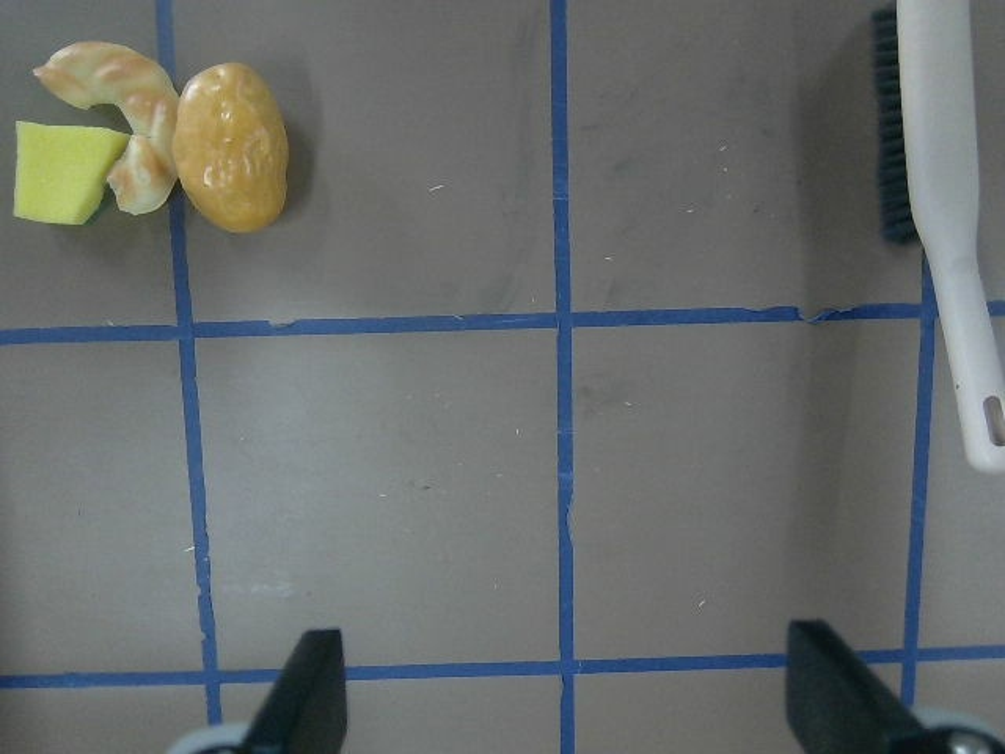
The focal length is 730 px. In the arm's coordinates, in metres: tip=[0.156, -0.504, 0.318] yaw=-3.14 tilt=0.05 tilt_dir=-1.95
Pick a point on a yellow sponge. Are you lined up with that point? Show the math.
Yellow sponge: at (65, 161)
Where the gripper would land: (520, 437)
Offset right in the image: about -0.266 m
Offset up in the image: about 0.176 m
Image right, in the arm's axes = (cos(yaw), sin(yaw)) = (cos(-3.14), sin(-3.14)) = (-1.000, -0.002)
Image up, in the arm's axes = (-sin(yaw), cos(yaw)) = (0.002, -1.000)
Move = offset right * image right + offset up * image up = -0.266 * (-1.000, -0.002) + 0.176 * (0.002, -1.000) = (0.266, -0.175) m
Goal = tip + move = (0.156, -0.504) + (0.266, -0.175) = (0.422, -0.679) m
Distance to move = sqrt(0.266^2 + (-0.175)^2) = 0.318 m
Lined up (within 0.02 m)? 0.318 >= 0.02, so no
